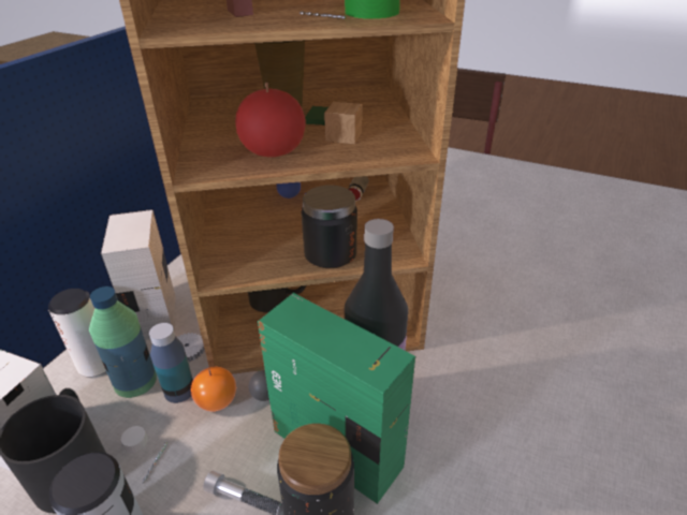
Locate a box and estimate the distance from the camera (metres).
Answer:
(339,386), 0.538 metres

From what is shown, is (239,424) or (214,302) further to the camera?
(214,302)

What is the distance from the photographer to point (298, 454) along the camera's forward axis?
52.7 cm

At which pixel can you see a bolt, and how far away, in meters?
(239, 493), 0.611 meters

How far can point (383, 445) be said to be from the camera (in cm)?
55.4

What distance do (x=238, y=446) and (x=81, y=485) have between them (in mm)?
209

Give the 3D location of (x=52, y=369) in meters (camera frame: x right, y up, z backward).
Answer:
(-0.440, -0.170, -0.790)

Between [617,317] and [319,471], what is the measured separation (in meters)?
0.607

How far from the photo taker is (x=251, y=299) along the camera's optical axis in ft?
2.853

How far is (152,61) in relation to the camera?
548 millimetres

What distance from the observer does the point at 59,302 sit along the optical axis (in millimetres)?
711

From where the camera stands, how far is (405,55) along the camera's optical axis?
0.716m

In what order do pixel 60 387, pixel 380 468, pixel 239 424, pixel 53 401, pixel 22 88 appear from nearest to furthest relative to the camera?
1. pixel 380 468
2. pixel 53 401
3. pixel 239 424
4. pixel 60 387
5. pixel 22 88

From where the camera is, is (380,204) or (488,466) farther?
(380,204)

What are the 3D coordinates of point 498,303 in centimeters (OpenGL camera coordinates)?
(26.7, -7.8, -89.9)

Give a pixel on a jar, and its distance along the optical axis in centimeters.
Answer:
(316, 472), 51.1 centimeters

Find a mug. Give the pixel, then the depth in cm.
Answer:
(43, 438), 64.5 cm

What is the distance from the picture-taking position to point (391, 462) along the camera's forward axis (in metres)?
0.601

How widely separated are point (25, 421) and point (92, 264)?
0.621 meters

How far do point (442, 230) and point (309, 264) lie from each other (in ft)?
1.451

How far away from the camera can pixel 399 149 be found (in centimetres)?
65.2
